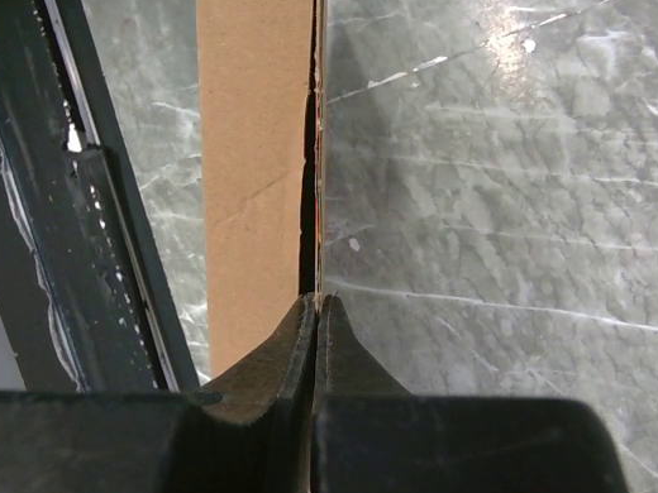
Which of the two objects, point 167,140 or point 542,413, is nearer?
point 542,413

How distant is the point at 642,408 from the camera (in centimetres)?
26.3

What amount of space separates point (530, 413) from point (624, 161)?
26.3cm

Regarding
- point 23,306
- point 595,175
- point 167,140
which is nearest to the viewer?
point 595,175

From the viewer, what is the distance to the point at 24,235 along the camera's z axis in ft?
1.19

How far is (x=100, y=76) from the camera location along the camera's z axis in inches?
13.27

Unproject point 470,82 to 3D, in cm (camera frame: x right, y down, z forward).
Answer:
(7.6, -8.9, 26.7)

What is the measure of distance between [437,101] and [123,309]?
25.1 centimetres

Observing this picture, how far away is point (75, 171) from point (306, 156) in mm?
274

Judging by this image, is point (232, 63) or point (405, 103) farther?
point (405, 103)

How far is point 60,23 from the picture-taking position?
34.0 centimetres

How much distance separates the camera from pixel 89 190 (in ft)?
1.14

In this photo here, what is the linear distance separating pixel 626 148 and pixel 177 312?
28.5 centimetres

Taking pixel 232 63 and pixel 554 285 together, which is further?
pixel 554 285

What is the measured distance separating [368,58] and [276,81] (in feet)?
0.55

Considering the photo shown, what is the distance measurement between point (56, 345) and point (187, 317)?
0.12m

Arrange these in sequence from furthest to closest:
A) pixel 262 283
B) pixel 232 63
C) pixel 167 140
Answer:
1. pixel 167 140
2. pixel 262 283
3. pixel 232 63

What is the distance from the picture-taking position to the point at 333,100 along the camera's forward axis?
0.29 meters

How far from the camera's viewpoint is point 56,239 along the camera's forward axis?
358 millimetres

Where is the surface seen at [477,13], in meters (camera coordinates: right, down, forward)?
(0.079, -0.124, 0.261)

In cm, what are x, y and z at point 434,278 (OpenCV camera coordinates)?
(6.1, 1.9, 28.6)

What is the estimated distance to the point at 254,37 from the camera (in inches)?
4.94

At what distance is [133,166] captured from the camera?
1.100 feet
